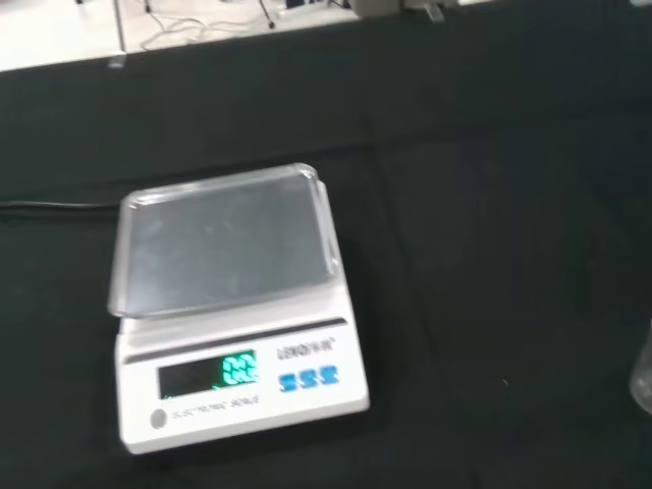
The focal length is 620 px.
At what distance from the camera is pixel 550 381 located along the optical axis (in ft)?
1.647

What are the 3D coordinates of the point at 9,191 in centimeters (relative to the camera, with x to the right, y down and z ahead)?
(-37.2, -6.4, 73.3)

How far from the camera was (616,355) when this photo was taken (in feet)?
1.694

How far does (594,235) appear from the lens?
0.617 m

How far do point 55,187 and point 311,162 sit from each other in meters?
0.300

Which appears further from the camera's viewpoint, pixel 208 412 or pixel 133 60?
pixel 133 60

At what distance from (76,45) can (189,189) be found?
2318 millimetres

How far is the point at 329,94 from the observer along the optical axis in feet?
2.762

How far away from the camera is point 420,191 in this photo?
26.93 inches

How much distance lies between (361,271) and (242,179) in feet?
0.475

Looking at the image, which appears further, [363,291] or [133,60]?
[133,60]

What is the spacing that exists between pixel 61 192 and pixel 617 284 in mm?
600

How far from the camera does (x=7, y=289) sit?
61.9cm

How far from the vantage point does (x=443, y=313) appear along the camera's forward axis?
558mm

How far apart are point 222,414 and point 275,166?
34.8cm

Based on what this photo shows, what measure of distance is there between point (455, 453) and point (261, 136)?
0.467m

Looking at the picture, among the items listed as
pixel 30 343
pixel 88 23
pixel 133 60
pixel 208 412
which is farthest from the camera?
pixel 88 23

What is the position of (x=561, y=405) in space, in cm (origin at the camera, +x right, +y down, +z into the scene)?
(18.0, 12.4, 48.6)

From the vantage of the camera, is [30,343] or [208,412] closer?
[208,412]

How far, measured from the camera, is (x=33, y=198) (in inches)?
28.38

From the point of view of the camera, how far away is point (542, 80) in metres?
0.828

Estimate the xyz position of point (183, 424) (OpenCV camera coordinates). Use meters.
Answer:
(-0.107, 0.133, 0.463)

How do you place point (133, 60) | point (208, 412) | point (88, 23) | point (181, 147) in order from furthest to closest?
point (88, 23) → point (133, 60) → point (181, 147) → point (208, 412)
